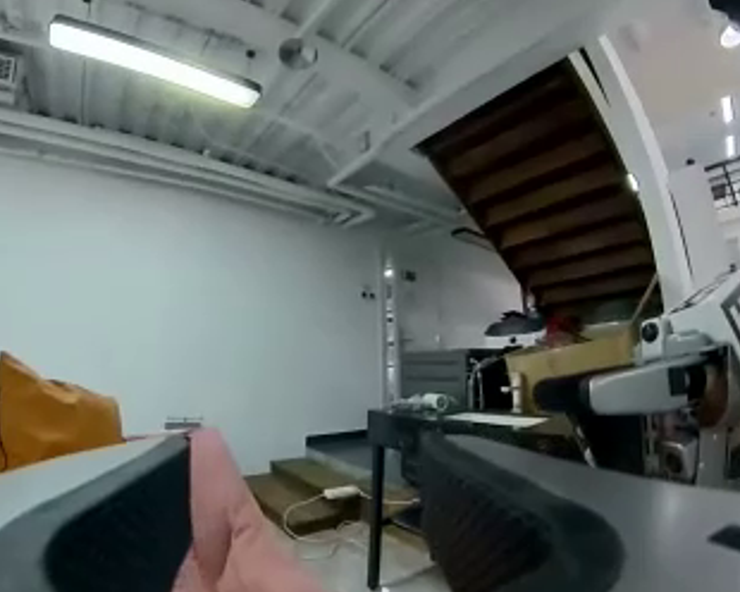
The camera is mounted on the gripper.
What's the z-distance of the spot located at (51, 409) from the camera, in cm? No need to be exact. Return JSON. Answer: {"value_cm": 52}
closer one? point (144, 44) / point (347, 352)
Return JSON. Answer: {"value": "point (144, 44)"}
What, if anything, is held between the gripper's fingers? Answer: Nothing clearly visible
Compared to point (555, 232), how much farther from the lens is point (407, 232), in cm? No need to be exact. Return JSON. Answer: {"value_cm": 161}
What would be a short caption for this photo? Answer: Gripper's view of a workshop beneath a staircase
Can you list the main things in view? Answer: There is a ceiling light, the underside of a staircase, a white wall, a dark table, a cardboard box, an orange item, pink fabric, a white power strip with a cable, and some robotic-looking equipment.
